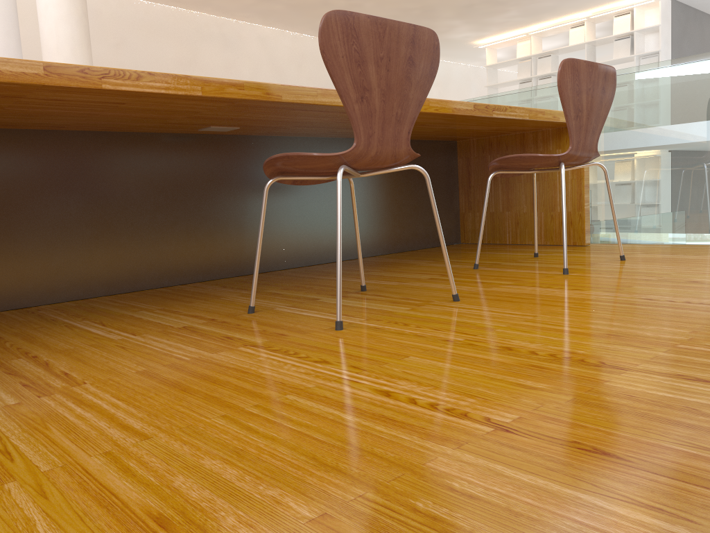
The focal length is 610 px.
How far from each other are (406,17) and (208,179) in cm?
740

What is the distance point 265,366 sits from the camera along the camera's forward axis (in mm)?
1091

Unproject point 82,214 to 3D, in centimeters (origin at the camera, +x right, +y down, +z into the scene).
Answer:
(-91, -17, 205)

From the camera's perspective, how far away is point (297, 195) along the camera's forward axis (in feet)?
8.64

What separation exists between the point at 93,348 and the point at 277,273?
3.94ft

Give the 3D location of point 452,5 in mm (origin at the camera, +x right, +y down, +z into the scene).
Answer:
(1334, -3566, 8421)

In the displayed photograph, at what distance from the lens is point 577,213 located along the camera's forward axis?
286 centimetres

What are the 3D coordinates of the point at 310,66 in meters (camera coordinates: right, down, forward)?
(-0.68, -3.11, 9.56)

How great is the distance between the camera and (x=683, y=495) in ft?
1.84

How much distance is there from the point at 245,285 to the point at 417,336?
3.50 ft

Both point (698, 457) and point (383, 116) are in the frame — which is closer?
point (698, 457)

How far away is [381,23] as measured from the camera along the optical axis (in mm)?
1387

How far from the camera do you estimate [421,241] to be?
318cm

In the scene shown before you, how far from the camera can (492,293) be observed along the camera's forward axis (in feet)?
5.60

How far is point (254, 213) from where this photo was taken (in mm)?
2495

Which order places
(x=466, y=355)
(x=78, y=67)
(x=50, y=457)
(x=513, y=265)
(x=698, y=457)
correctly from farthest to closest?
(x=513, y=265), (x=78, y=67), (x=466, y=355), (x=50, y=457), (x=698, y=457)

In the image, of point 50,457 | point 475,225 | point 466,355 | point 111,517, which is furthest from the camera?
point 475,225

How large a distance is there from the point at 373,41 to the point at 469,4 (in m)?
7.78

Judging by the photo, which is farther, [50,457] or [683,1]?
[683,1]

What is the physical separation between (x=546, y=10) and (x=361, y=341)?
8.81 meters

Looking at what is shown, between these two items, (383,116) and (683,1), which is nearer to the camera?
(383,116)

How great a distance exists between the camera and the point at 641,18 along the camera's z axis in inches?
340

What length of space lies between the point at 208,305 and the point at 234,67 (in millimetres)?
7580
